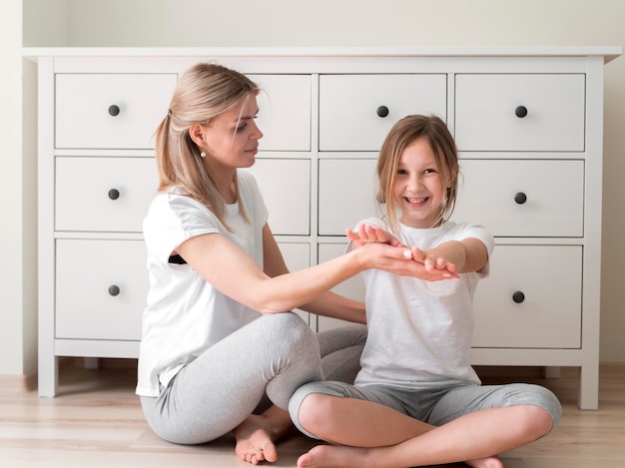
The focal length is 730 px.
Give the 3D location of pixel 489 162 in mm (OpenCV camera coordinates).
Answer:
(436, -177, 1803)

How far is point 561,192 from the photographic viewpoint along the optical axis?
1.79 metres

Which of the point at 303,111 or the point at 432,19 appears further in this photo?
the point at 432,19

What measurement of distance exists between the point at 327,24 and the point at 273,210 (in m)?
0.72

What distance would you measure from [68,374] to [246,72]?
105 centimetres

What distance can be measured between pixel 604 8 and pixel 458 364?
133 centimetres

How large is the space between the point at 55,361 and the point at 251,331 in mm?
790

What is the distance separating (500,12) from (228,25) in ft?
2.73

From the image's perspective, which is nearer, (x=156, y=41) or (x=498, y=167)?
(x=498, y=167)

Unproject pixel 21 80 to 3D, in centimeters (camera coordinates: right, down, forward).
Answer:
(-77, -40, 193)

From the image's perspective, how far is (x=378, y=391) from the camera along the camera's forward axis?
4.67 feet

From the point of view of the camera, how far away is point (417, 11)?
223 cm

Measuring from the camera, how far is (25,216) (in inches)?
77.0

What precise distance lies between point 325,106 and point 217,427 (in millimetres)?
829

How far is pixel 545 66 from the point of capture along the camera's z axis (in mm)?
1789

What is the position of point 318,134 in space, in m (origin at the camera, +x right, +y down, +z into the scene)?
(0.02, -0.25, 1.82)

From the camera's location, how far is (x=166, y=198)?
4.72ft

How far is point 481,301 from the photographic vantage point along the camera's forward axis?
1831 millimetres

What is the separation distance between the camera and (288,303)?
132 cm

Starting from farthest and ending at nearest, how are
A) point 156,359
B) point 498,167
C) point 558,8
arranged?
point 558,8, point 498,167, point 156,359

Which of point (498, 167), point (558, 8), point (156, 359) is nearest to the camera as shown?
point (156, 359)

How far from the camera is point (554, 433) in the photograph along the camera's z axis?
5.32ft

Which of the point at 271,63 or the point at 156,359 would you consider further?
the point at 271,63
